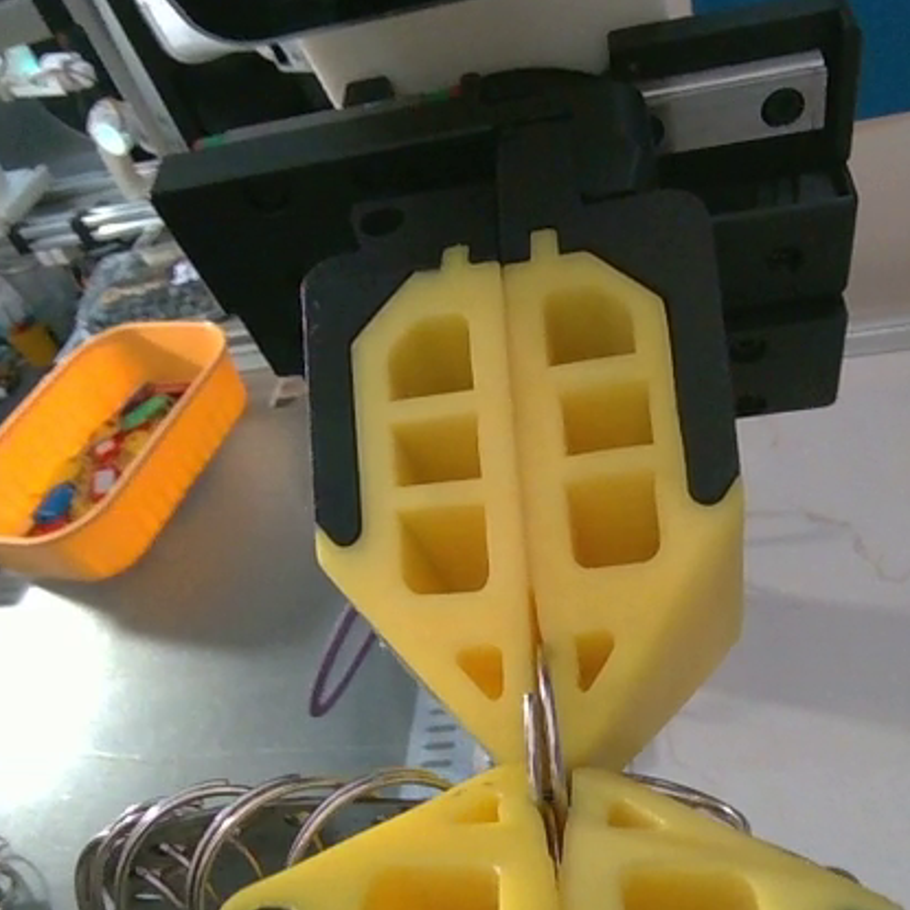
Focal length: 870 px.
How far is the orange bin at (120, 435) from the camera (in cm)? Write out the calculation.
Physical size ≈ 24.8 cm
Opposite edges: (3, 565), (220, 327)
Size in the image = √((220 - 3)² + (565 - 327)²) = 322 px
Depth = focal length × physical size / size in the image = 870 × 24.8 / 322 = 67.0 cm
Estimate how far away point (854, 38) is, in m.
0.117
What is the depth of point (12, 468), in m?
0.686
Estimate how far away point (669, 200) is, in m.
0.105
